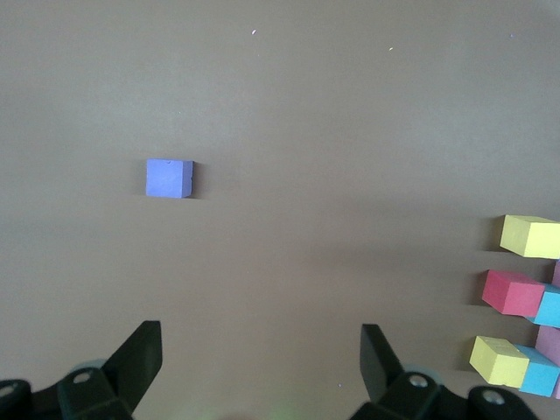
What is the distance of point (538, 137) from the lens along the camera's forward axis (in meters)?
0.583

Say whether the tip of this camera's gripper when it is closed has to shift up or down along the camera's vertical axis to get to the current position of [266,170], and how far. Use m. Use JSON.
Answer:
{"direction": "up", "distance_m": 0.138}

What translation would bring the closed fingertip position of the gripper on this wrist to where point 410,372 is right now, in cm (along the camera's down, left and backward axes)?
(-1.1, -5.2, 5.5)

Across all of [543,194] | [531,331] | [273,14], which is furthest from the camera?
[531,331]

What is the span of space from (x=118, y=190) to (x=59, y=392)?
558 millimetres

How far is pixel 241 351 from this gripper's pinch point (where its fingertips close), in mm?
534

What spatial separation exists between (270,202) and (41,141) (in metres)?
0.414

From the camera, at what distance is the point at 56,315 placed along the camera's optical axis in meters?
0.642

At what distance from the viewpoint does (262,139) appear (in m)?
0.585

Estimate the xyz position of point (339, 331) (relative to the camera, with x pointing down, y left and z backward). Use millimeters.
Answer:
(224, -109, -645)

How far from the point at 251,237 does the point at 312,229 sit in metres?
0.111

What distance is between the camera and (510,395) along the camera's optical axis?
0.316ft

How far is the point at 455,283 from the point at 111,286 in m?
0.643

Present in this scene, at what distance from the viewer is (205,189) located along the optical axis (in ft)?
1.969

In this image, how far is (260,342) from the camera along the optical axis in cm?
65.0

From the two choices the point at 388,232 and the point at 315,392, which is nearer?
the point at 388,232

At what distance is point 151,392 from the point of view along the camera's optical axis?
2.197 ft

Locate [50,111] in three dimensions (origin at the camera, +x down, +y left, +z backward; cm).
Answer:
(-17.6, 40.0, -57.8)

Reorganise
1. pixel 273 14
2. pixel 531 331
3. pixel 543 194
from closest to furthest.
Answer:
pixel 273 14
pixel 543 194
pixel 531 331

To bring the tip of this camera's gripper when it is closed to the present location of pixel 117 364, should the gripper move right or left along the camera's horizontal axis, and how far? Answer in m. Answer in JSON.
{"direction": "left", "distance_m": 0.046}

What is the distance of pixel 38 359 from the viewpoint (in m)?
0.658

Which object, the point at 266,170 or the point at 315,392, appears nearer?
the point at 266,170

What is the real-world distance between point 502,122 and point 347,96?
271 mm

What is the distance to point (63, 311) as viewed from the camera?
64.1 cm

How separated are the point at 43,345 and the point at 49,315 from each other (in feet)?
0.213

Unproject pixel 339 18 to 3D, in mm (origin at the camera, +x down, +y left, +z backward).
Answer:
(-319, -93, -551)

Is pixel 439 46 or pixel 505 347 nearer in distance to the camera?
pixel 439 46
